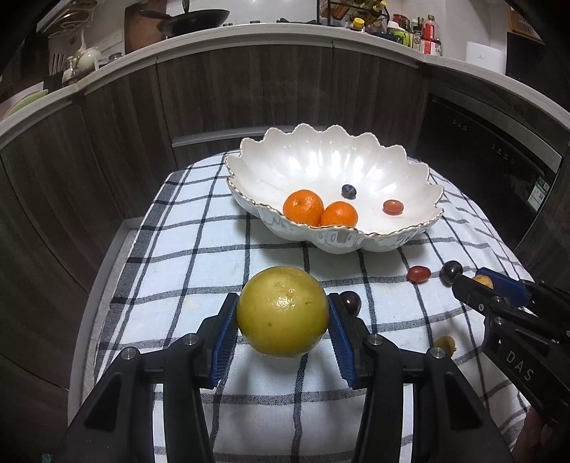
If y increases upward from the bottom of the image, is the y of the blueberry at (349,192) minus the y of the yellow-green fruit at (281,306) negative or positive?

Positive

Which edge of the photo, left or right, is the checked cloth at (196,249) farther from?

Right

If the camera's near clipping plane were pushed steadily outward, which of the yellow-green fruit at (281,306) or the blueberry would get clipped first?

The yellow-green fruit

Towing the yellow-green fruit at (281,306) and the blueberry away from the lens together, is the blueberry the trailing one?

No

